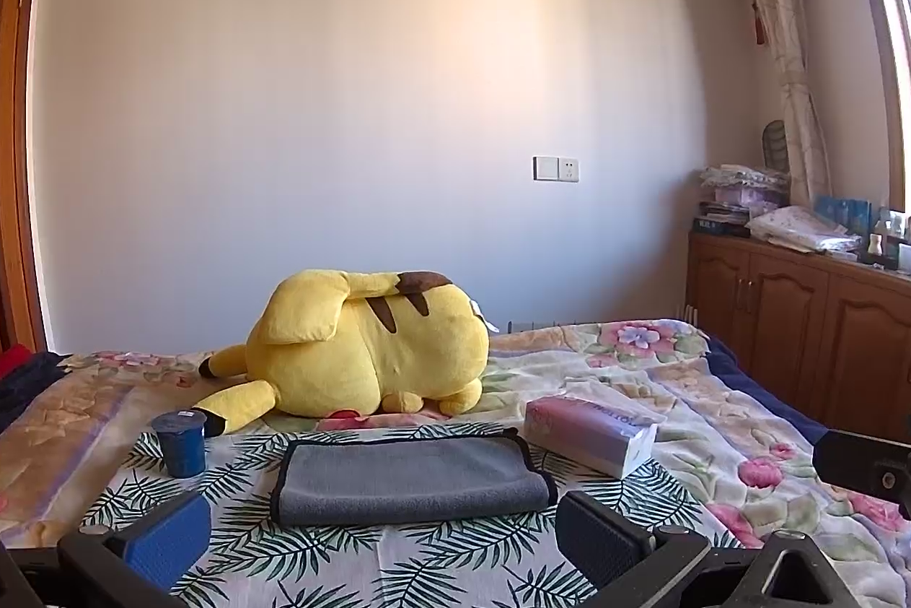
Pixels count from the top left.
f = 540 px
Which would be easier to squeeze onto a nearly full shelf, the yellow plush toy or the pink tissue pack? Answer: The pink tissue pack
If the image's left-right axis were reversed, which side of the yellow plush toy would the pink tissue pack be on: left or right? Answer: Left
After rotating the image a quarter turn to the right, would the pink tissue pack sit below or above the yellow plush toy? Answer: Below
